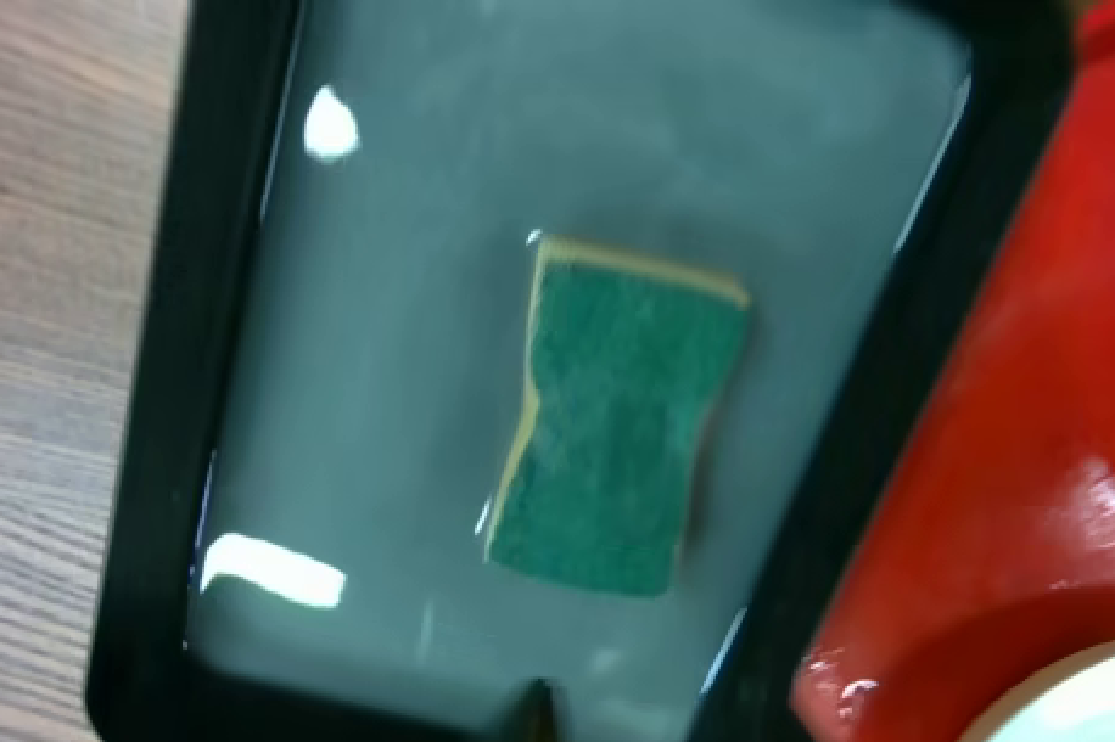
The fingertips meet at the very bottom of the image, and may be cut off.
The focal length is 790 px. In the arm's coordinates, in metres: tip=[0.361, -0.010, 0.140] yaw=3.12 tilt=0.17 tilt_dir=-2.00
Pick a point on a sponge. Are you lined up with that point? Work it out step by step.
Sponge: pixel (636, 336)
Spot straight below the gripper: (622, 433)
Error right in the image ≈ 0.003 m
Error up in the image ≈ 0.026 m
Image right, in the arm's axes = (cos(yaw), sin(yaw)) = (cos(3.12), sin(3.12)) = (-1.000, 0.022)
Image up, in the arm's axes = (-sin(yaw), cos(yaw)) = (-0.022, -1.000)
Move = error right × image right + error up × image up = 0.003 × (-1.000, 0.022) + 0.026 × (-0.022, -1.000) = (-0.004, -0.026) m
Target = tip + move = (0.361, -0.010) + (-0.004, -0.026) = (0.357, -0.036) m
Length of the move = √((-0.004)² + (-0.026)²) = 0.026 m
Lined up (within 0.02 m)? 0.026 ≥ 0.02, so no
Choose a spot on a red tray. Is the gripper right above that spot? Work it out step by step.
Red tray: pixel (1031, 560)
Spot straight below the gripper: (622, 433)
Error right in the image ≈ 0.136 m
Error up in the image ≈ -0.054 m
Image right, in the arm's axes = (cos(yaw), sin(yaw)) = (cos(3.12), sin(3.12)) = (-1.000, 0.022)
Image up, in the arm's axes = (-sin(yaw), cos(yaw)) = (-0.022, -1.000)
Move = error right × image right + error up × image up = 0.136 × (-1.000, 0.022) + (-0.054) × (-0.022, -1.000) = (-0.135, 0.057) m
Target = tip + move = (0.361, -0.010) + (-0.135, 0.057) = (0.226, 0.047) m
Length of the move = √((-0.135)² + 0.057²) = 0.147 m
Lined up (within 0.02 m)? 0.147 ≥ 0.02, so no
